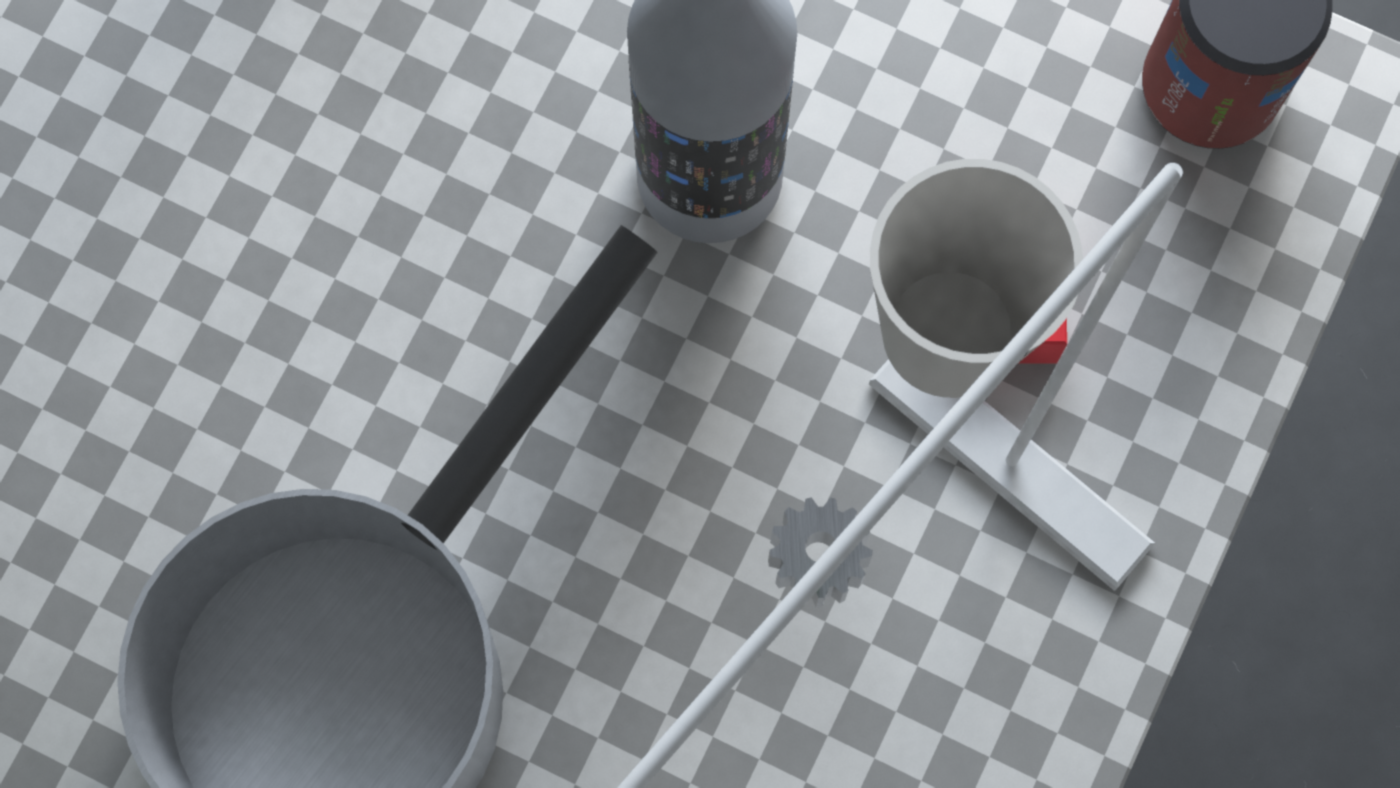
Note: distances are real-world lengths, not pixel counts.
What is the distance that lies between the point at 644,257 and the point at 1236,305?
324 mm

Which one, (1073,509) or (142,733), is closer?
(142,733)

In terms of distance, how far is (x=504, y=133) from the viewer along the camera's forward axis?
127.5 cm

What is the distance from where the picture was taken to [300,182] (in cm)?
126.8

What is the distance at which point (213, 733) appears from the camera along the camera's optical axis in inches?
46.98

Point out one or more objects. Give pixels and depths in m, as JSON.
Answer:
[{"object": "pot", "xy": [343, 613], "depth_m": 1.208}, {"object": "cup", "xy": [966, 269], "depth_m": 0.922}]

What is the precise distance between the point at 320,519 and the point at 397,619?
0.222 feet

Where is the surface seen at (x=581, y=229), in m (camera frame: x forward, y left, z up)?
(1.262, 0.061, 0.085)

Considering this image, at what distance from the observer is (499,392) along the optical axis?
44.65 inches

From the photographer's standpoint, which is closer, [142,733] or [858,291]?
[142,733]

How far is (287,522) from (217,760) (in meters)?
0.12

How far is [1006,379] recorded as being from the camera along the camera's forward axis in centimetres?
124.3

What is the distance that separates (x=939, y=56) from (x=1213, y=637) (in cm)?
76.2

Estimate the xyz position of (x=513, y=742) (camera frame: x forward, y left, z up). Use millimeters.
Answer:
(1197, 91, -170)

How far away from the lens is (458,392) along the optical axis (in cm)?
124.1

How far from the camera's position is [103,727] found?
119.8 cm

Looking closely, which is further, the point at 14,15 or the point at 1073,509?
the point at 14,15

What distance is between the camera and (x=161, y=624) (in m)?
1.16
